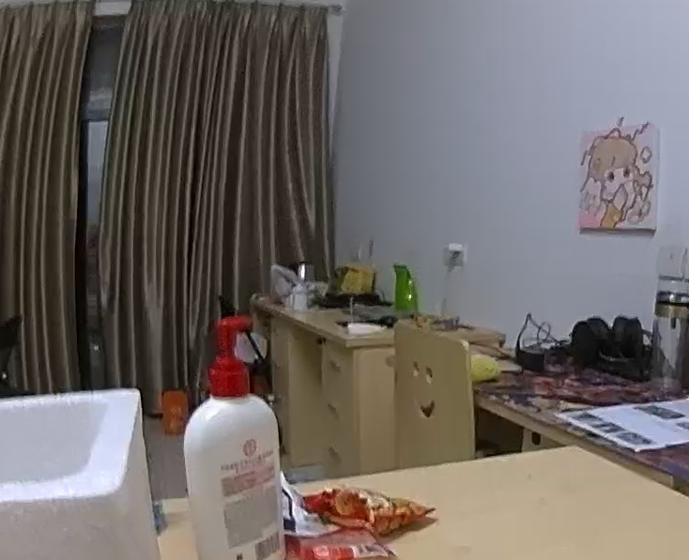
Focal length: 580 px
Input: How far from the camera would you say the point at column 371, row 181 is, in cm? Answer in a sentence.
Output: Along the camera's viewing axis, the point at column 371, row 181 is 318.8cm out.
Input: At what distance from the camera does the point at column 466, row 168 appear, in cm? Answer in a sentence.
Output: From the viewpoint of this photo, the point at column 466, row 168 is 222.1cm away.
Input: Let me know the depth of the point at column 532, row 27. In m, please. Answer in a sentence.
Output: The point at column 532, row 27 has a depth from the camera of 1.822m.
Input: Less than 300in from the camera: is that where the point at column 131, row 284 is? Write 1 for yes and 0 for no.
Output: 1
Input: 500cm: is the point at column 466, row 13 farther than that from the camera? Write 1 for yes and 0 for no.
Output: 0
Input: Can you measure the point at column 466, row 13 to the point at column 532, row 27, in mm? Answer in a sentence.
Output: The 3D distance between the point at column 466, row 13 and the point at column 532, row 27 comes to 537mm.
